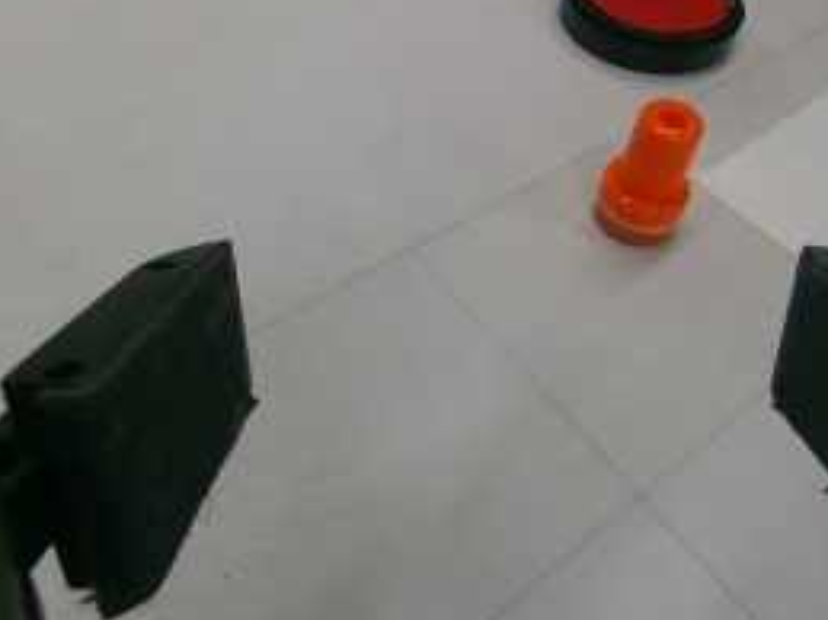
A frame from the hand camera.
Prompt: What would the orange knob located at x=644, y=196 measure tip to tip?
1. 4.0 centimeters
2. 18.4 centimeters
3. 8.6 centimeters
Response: 1

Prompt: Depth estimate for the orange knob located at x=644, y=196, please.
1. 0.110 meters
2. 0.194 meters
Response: 2

